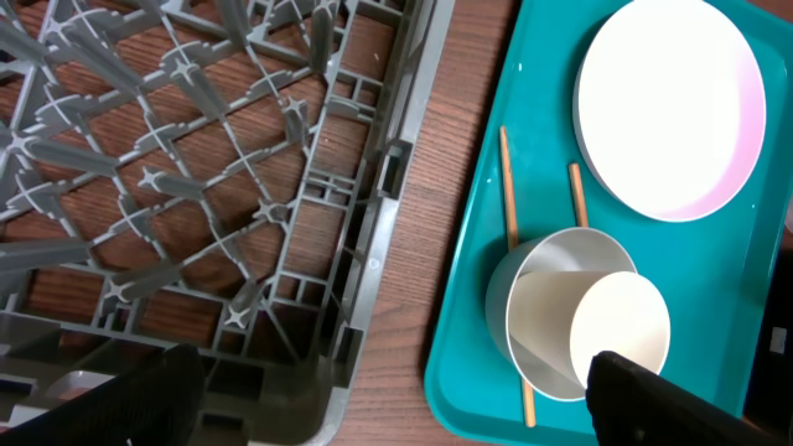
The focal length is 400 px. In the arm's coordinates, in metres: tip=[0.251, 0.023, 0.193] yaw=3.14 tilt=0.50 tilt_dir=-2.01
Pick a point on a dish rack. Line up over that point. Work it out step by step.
Dish rack: at (281, 316)
Spot straight below the gripper: (345, 289)
Offset right in the picture ≈ -0.035 m
Offset up in the picture ≈ -0.030 m
Picture right, in the arm's axes = (cos(yaw), sin(yaw)) = (cos(3.14), sin(3.14)) = (-1.000, 0.002)
Picture up, in the arm's axes = (-sin(yaw), cos(yaw)) = (-0.002, -1.000)
Move = offset right * picture right + offset up * picture up = -0.035 * (-1.000, 0.002) + (-0.030) * (-0.002, -1.000) = (0.035, 0.030) m
Target = tip + move = (0.251, 0.023) + (0.035, 0.030) = (0.286, 0.053) m
Length of the move = sqrt(0.035^2 + 0.030^2) = 0.046 m
Lined up already (within 0.02 m)? 0.046 >= 0.02, so no
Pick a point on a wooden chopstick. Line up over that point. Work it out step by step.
Wooden chopstick: at (529, 414)
Spot straight below the gripper: (345, 289)
Offset right in the picture ≈ 0.156 m
Offset up in the picture ≈ -0.118 m
Picture right, in the arm's axes = (cos(yaw), sin(yaw)) = (cos(3.14), sin(3.14)) = (-1.000, 0.002)
Picture up, in the arm's axes = (-sin(yaw), cos(yaw)) = (-0.002, -1.000)
Move = offset right * picture right + offset up * picture up = 0.156 * (-1.000, 0.002) + (-0.118) * (-0.002, -1.000) = (-0.156, 0.118) m
Target = tip + move = (0.251, 0.023) + (-0.156, 0.118) = (0.095, 0.141) m
Length of the move = sqrt((-0.156)^2 + 0.118^2) = 0.196 m
Lined up already (within 0.02 m)? 0.196 >= 0.02, so no
